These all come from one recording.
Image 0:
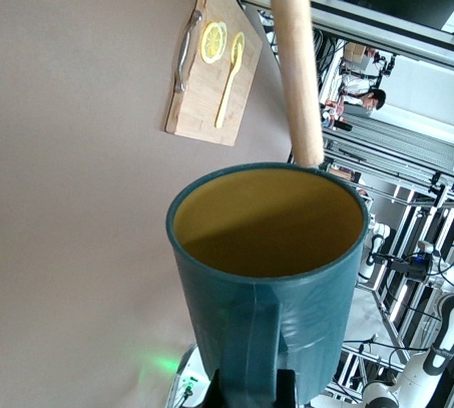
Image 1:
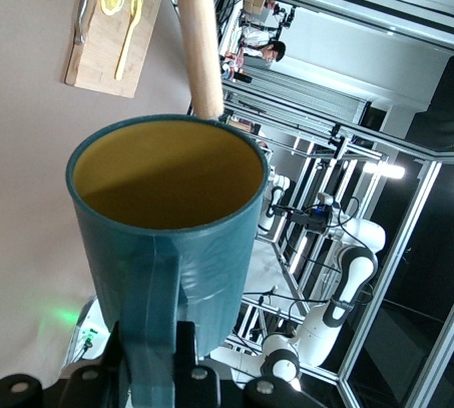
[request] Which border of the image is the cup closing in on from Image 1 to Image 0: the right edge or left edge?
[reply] right edge
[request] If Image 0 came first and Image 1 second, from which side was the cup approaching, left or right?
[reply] right
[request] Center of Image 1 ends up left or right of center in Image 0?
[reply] right
